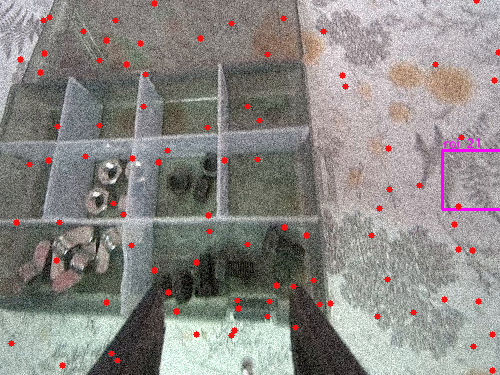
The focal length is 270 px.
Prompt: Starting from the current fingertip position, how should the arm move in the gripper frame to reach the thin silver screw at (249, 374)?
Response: right by 2 cm, down by 16 cm, forward by 6 cm

